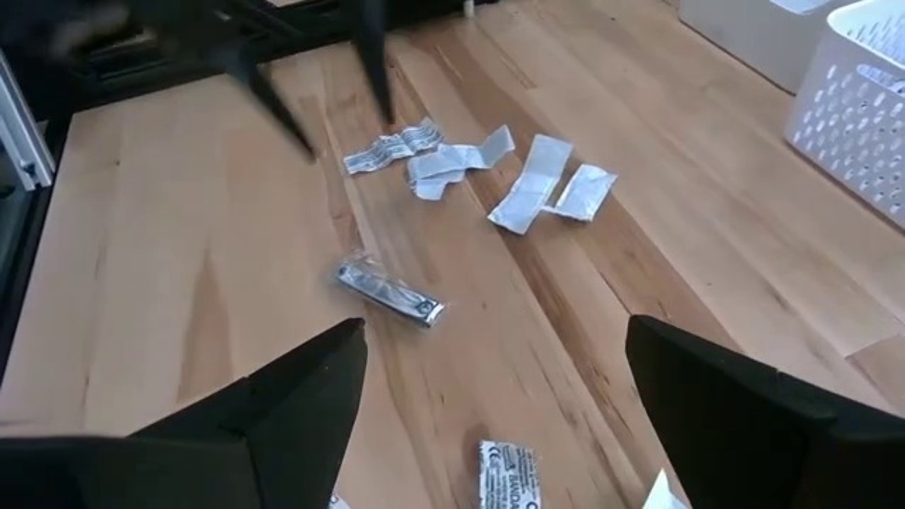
- From this vantage point, how far off is the white perforated basket at (846, 122) in cm? Number only.
= 28.9
- How much do I need to move up or down, in my own frame, to center the gripper on the white perforated basket at (846, 122) in cm? Number only. Use signs: + is down.
= -3.3
- need to line the fingers up with the white perforated basket at (846, 122), which way, left or right?
= right
